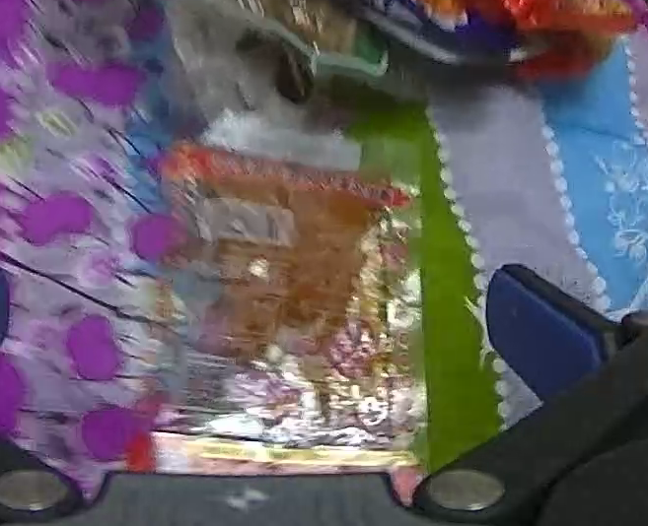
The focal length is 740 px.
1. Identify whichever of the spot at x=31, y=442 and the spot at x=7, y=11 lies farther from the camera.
the spot at x=7, y=11
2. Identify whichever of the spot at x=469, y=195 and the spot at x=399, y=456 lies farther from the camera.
the spot at x=469, y=195
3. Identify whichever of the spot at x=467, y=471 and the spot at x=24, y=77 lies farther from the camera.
the spot at x=24, y=77
